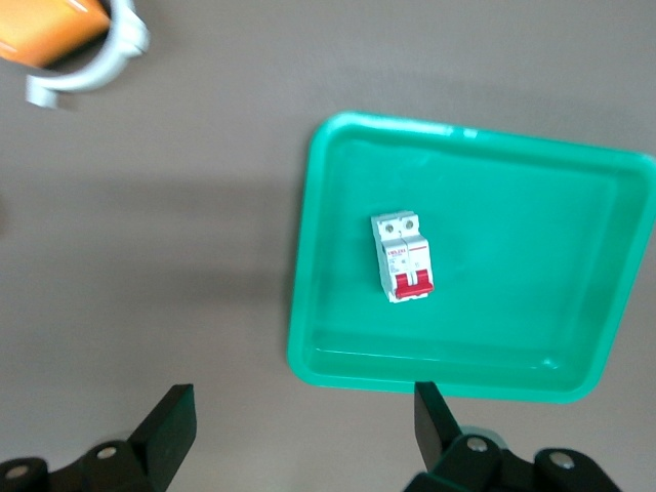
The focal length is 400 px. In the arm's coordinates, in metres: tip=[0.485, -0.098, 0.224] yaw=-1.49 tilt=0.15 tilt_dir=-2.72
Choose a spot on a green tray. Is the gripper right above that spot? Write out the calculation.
Green tray: at (461, 328)
Where the gripper would land: (304, 257)
Error right in the picture: about 0.162 m
Error up in the picture: about -0.090 m
Picture right, in the arm's axes = (cos(yaw), sin(yaw)) = (cos(-1.49), sin(-1.49)) = (0.081, -0.997)
Picture up, in the arm's axes = (-sin(yaw), cos(yaw)) = (0.997, 0.081)
Move = error right * picture right + error up * picture up = 0.162 * (0.081, -0.997) + (-0.090) * (0.997, 0.081) = (-0.077, -0.169) m
New position = tip + move = (0.485, -0.098) + (-0.077, -0.169) = (0.408, -0.267) m
Distance to move = sqrt((-0.077)^2 + (-0.169)^2) = 0.186 m
Lined up (within 0.02 m)? 0.186 >= 0.02, so no
